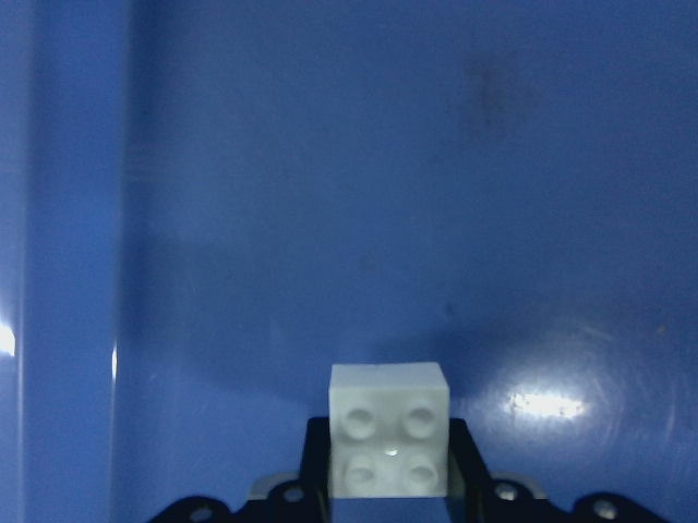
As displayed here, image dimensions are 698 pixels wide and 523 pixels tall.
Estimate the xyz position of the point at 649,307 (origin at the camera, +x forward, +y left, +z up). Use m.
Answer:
(0.149, -0.087, -0.014)

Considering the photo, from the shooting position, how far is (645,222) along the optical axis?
145 mm

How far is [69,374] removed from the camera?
0.154 meters

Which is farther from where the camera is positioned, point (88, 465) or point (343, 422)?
point (88, 465)

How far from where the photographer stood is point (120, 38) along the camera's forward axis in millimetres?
143

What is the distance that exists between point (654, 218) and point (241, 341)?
12.7 cm

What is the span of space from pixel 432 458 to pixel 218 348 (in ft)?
0.233

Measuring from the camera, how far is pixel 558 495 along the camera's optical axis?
0.158m

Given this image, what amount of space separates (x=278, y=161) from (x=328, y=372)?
2.57 inches

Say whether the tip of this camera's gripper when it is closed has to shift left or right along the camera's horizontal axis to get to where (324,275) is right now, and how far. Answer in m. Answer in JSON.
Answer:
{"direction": "left", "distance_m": 0.021}

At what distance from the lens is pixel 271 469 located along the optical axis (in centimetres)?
16.1

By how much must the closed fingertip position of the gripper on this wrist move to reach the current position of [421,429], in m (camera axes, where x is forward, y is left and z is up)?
(-0.025, -0.006, 0.013)

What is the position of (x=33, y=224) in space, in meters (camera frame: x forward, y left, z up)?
(0.149, 0.095, 0.011)

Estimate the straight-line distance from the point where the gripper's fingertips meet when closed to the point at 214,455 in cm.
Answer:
5.7

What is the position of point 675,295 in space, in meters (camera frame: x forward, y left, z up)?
(0.148, -0.095, -0.010)

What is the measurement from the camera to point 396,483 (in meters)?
0.137

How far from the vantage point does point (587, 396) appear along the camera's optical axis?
153 mm

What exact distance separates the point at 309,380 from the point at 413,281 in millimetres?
45

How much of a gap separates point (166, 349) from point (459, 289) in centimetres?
9.2

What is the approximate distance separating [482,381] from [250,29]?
4.86 inches

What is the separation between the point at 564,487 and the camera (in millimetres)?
158

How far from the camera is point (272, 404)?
0.518 ft
